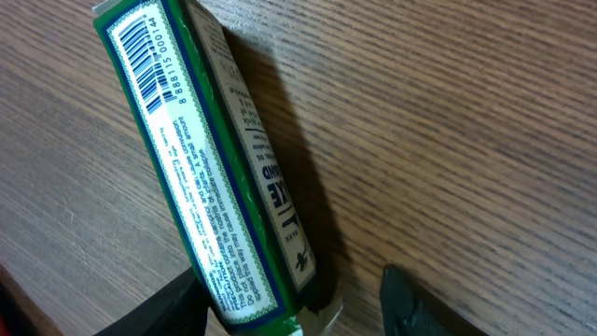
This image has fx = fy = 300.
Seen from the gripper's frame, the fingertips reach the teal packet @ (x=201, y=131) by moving 2.4 centimetres to the left, 4.8 centimetres up and 0.1 centimetres forward.
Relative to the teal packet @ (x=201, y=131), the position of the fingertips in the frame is lower.
